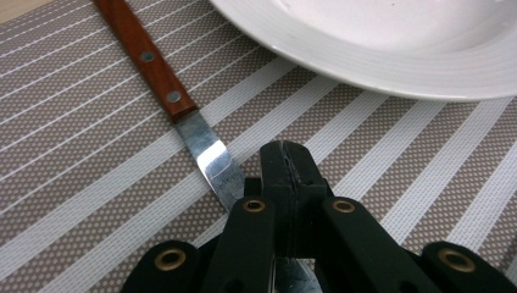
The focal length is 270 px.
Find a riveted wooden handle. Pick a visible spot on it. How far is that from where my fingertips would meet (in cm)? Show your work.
Where the fingertips would meet: pixel (281, 164), depth ≈ 11.4 cm
Riveted wooden handle: pixel (143, 51), depth ≈ 13.0 cm
Ahead = object depth - fingertip depth = 13.0 - 11.4 = 1.6 cm
Right of the fingertips ≈ -6.7 cm
Down from the fingertips ≈ -5.4 cm
Straight-line distance = √(ahead² + right² + down²) = √(1.6² + (-6.7)² + (-5.4)²) = 8.8 cm
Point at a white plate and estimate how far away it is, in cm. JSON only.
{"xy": [451, 43], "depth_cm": 13.5}
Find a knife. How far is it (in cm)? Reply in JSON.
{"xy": [223, 173], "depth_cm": 11.2}
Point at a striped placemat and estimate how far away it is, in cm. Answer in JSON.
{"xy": [106, 194], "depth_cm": 10.6}
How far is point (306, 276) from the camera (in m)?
0.08
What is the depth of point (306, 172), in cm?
8.0
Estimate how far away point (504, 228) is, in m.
0.11
